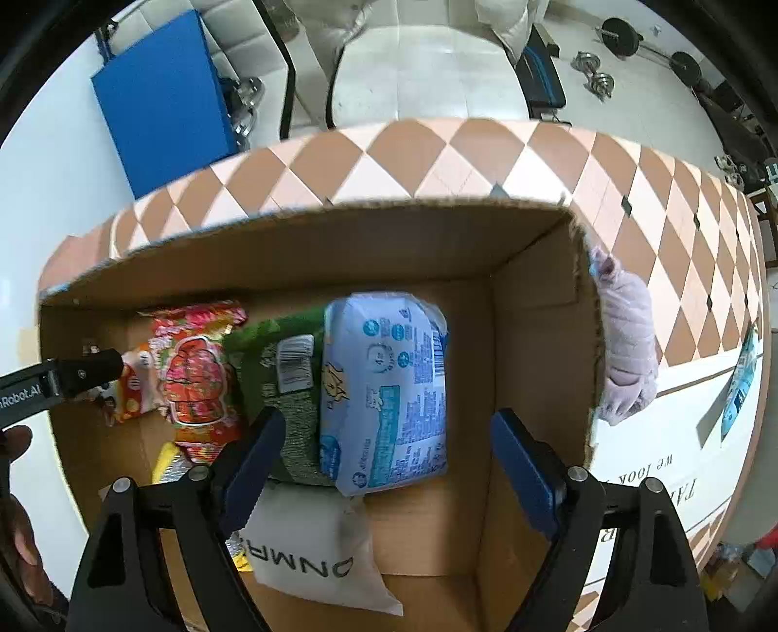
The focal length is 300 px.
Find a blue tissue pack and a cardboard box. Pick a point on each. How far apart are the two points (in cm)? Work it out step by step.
Blue tissue pack: pixel (382, 435), depth ≈ 12.7 cm
Cardboard box: pixel (503, 266), depth ≈ 14.5 cm
Gap in the image plane ≈ 10.2 cm
Depth gap = 14.5 - 12.7 = 1.8 cm
Distance = √(gap in the image plane² + depth gap²) = √(10.2² + 1.8²) = 10.4 cm
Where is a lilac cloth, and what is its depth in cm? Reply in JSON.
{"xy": [625, 299], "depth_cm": 14.0}
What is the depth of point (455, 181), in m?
0.183
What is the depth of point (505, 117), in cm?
46.3
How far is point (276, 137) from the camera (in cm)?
50.4
